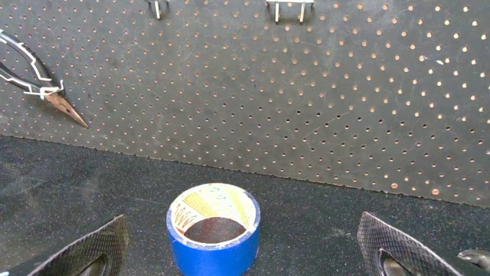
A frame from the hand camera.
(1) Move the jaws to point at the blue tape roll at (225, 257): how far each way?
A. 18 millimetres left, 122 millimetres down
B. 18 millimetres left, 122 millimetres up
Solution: A. 18 millimetres left, 122 millimetres down
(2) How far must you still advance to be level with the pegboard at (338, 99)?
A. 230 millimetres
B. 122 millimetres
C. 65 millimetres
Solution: A. 230 millimetres
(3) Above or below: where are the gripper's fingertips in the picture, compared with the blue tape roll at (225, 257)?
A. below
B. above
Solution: B. above
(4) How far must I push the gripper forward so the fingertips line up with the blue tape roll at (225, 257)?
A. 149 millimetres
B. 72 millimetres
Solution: B. 72 millimetres
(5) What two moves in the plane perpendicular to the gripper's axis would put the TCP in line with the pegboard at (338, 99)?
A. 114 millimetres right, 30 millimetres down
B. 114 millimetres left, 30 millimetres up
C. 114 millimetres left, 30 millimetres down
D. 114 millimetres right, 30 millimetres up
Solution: A. 114 millimetres right, 30 millimetres down
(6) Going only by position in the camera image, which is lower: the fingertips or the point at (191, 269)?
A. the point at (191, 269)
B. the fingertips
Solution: A. the point at (191, 269)
